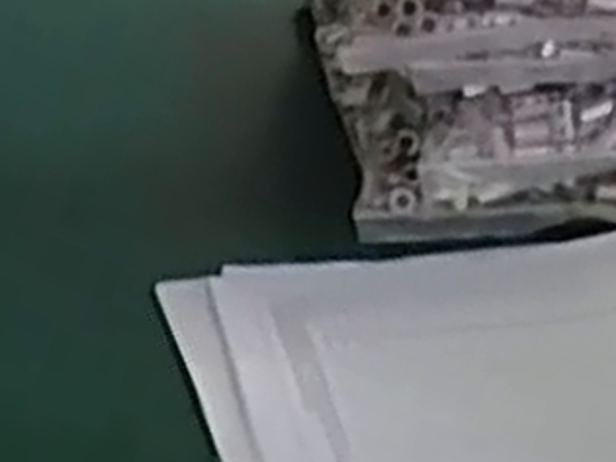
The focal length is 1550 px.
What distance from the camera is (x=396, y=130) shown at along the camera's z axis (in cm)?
63.6

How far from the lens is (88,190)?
30.01 inches

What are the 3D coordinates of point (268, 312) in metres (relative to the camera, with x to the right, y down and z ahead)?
(-0.015, 0.030, 0.573)

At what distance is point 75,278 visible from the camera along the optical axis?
2.495 ft

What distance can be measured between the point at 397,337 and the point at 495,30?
11.7 centimetres

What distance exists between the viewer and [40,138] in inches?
29.99

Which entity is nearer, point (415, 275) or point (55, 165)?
point (415, 275)

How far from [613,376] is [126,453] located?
280 millimetres

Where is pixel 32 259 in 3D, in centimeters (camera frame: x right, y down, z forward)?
(-13.6, 1.4, 76.0)

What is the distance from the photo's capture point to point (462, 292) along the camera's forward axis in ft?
1.956

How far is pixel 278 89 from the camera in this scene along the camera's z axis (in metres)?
0.767

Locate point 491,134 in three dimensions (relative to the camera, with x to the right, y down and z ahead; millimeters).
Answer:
(69, -37, 598)

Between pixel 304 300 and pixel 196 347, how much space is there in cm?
5.5

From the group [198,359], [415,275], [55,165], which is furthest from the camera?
[55,165]

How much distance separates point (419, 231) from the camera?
612 millimetres

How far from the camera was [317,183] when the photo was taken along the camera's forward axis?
0.755 metres

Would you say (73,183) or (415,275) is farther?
(73,183)

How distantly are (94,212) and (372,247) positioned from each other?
0.663 ft

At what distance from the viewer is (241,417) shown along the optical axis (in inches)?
20.40

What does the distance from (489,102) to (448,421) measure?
13.1 centimetres

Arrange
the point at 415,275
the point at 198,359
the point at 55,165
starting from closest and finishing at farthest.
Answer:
the point at 198,359
the point at 415,275
the point at 55,165

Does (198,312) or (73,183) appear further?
(73,183)

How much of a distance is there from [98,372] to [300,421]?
0.839 feet
